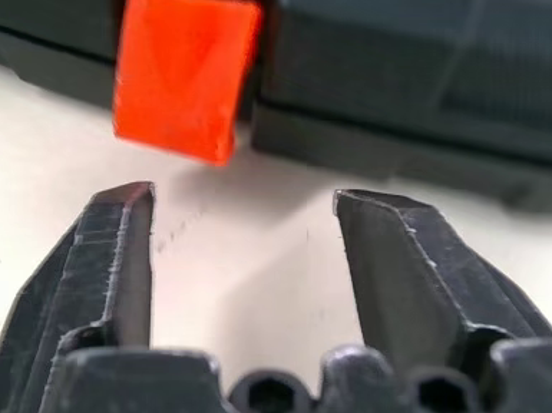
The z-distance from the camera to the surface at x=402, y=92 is 122 millimetres.
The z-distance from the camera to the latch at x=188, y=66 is 115 millimetres.
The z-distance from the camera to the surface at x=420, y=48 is 111 millimetres.
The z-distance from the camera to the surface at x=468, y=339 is 68 millimetres.
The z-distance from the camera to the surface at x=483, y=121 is 127 millimetres.
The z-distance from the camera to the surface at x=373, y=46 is 112 millimetres.
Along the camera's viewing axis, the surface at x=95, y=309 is 63 millimetres out.
